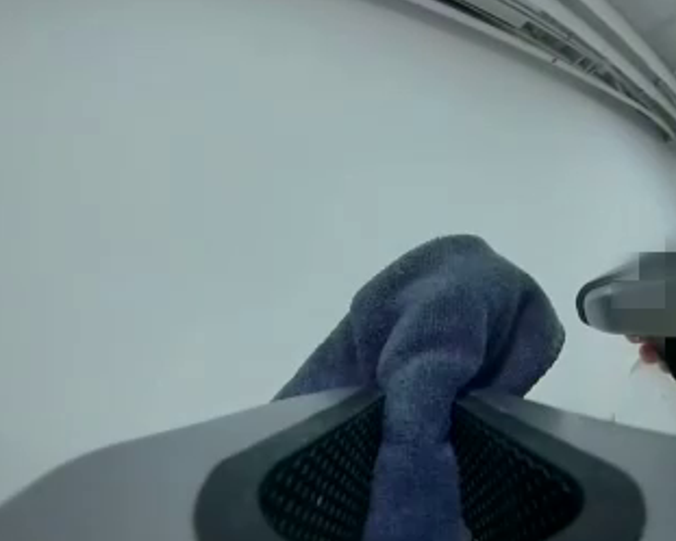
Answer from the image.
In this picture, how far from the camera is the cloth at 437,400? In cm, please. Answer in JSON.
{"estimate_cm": 9.6}

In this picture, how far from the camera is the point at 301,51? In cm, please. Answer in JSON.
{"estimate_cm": 88.5}

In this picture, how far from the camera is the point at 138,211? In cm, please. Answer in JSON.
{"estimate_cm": 66.7}

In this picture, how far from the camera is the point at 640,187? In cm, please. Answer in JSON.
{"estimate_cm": 164.0}

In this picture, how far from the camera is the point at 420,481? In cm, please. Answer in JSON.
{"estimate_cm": 9.8}

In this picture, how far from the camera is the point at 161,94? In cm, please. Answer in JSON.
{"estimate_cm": 72.3}

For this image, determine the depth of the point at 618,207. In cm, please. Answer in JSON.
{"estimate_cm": 142.4}

